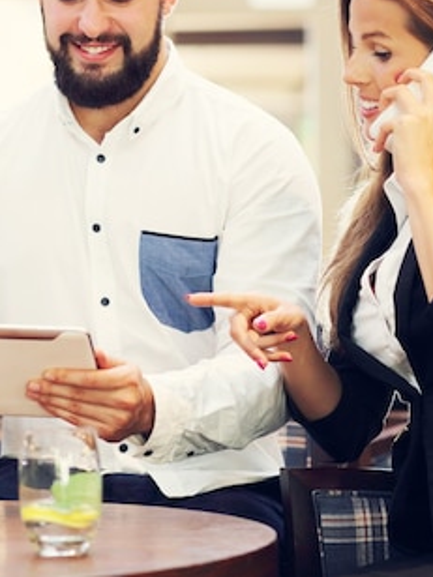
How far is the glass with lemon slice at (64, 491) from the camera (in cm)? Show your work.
Edge pixels: (59, 425), (59, 558)
True size ≈ 14.6 cm
Apparent size = 558 - 425 = 133 px
Focal length ≈ 1750 px
Depth = focal length × true size / apparent size = 1750 × 14.6 / 133 = 192.1 cm
